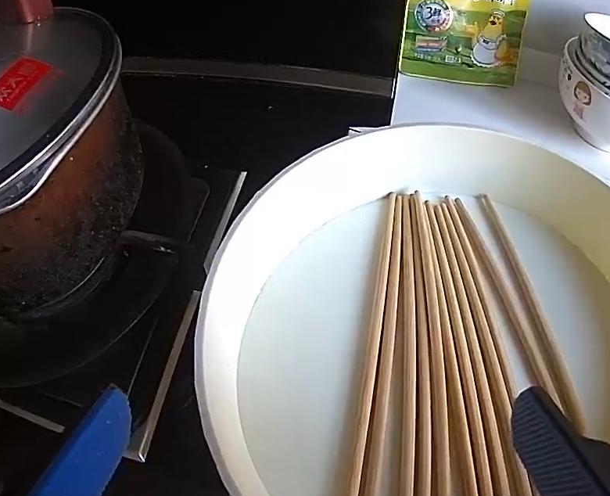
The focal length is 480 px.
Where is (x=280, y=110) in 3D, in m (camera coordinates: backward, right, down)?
(-0.421, -0.023, -0.124)

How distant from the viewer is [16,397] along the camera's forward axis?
0.861 feet

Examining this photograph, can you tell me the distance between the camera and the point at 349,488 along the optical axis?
215 millimetres

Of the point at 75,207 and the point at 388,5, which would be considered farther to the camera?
the point at 388,5

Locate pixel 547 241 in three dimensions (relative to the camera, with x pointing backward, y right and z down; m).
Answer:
(-0.305, 0.169, -0.005)

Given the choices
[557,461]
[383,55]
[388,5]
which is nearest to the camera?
[557,461]

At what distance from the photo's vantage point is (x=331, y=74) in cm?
43.9

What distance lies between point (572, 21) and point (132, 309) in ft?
1.575

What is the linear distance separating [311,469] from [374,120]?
0.986 feet

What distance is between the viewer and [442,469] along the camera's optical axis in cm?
22.1

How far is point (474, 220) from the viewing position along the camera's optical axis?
31.5 centimetres

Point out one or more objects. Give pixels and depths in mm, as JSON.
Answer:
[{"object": "cream round plate", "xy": [217, 325], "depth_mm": 230}, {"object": "yellow seasoning pouch", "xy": [468, 5], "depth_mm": 402}]

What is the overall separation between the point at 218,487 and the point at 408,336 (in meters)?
0.136

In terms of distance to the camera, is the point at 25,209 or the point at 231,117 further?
the point at 231,117

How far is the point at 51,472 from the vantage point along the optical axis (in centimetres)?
7.0

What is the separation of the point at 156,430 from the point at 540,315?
0.242m

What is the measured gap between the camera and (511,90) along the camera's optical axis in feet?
1.484

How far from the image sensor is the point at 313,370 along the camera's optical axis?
0.256 meters
